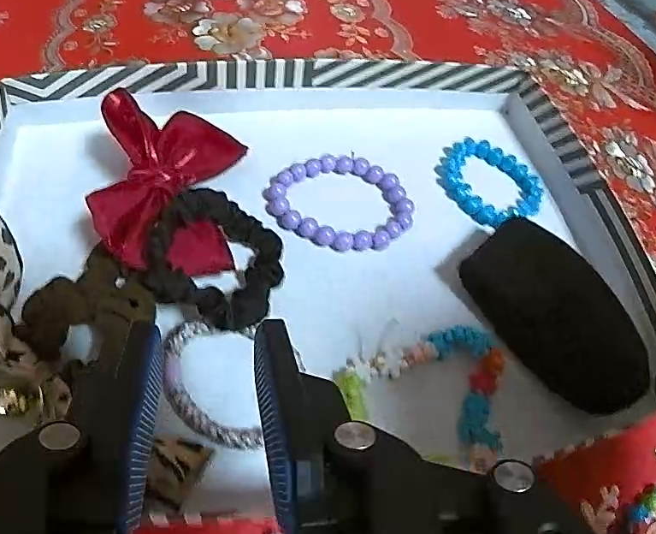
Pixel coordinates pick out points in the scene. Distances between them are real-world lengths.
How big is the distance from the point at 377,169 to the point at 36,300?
0.183 m

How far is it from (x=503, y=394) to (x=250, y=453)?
4.44 inches

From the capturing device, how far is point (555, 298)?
21.9 centimetres

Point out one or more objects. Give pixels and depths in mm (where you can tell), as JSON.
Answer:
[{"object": "black scrunchie", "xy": [264, 269], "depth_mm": 233}, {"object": "purple bead bracelet", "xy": [339, 202]}, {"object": "tray", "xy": [410, 289], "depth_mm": 249}, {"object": "blue bead bracelet", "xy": [488, 183]}, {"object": "black pouch", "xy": [552, 311], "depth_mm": 218}, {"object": "silver rope bracelet", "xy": [210, 414]}]

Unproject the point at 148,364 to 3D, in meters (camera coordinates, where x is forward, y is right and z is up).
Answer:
(0.105, -0.037, -0.021)

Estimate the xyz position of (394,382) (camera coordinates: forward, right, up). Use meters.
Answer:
(0.220, 0.029, -0.049)

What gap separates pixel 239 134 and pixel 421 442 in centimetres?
19.0

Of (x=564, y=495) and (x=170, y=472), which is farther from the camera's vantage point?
(x=564, y=495)

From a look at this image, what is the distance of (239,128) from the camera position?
0.291 m

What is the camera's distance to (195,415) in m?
0.196

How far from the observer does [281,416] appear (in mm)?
92

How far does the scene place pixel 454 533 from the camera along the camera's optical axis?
2.88 inches

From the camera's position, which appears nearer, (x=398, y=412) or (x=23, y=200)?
(x=398, y=412)

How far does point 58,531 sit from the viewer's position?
63 millimetres

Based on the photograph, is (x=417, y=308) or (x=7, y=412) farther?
(x=417, y=308)

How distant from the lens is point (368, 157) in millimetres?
295

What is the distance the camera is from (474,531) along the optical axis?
7.4 cm

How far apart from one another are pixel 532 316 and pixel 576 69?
0.293m
